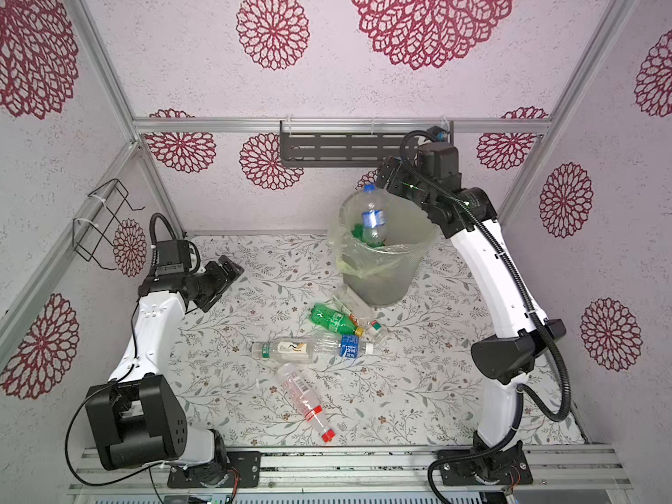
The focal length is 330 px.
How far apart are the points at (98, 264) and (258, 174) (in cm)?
53.7
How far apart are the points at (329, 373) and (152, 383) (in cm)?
54.7
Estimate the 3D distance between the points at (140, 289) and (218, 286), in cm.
19.4
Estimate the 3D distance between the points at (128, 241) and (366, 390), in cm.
78.9
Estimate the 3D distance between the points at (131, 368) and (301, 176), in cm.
80.7
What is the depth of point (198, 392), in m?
0.866
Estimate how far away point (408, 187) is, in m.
0.644
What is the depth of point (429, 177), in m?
0.566
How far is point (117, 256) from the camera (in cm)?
91.0
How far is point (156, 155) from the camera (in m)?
1.032
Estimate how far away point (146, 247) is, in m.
1.060
